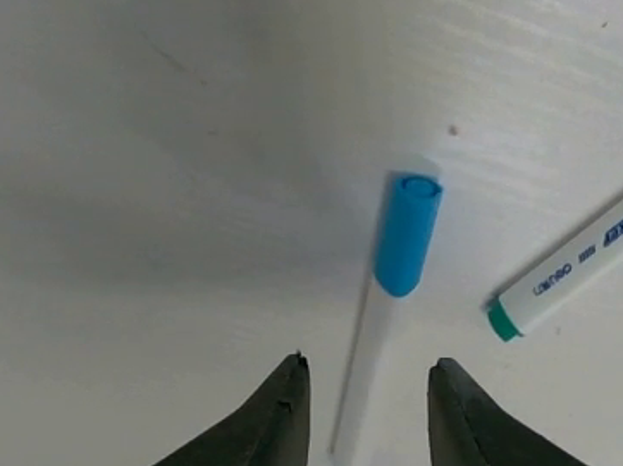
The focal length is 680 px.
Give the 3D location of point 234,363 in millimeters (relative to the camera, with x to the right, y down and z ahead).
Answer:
(-23, 39, 205)

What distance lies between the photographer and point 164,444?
230mm

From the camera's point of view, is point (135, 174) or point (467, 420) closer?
point (467, 420)

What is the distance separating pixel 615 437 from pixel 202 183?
0.167 metres

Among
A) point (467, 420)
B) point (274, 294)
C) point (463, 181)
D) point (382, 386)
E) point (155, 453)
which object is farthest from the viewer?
point (155, 453)

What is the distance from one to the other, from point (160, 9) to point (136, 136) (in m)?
0.031

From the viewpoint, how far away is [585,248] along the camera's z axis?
17.0 cm

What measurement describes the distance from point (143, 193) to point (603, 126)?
0.110m

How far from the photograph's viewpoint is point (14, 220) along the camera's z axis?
0.574ft

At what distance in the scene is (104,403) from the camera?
0.714 ft

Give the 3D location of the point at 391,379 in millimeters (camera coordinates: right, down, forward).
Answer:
(25, 46, 208)

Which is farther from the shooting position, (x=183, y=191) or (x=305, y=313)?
(x=305, y=313)

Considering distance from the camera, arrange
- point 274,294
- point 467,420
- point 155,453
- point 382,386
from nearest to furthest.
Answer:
1. point 467,420
2. point 274,294
3. point 382,386
4. point 155,453

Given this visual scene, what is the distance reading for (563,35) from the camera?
0.462 feet

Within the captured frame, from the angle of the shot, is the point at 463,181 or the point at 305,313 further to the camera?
the point at 305,313

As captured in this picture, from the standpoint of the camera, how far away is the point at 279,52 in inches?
5.75

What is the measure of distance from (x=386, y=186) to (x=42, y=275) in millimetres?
94

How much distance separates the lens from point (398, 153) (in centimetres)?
16.0

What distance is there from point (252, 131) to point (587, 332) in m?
0.115

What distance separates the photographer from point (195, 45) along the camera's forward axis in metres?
0.146

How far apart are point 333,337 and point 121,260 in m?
0.062

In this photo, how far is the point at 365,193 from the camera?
0.167 m

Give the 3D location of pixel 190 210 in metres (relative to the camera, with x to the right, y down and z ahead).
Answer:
(-0.030, -0.005, 0.171)
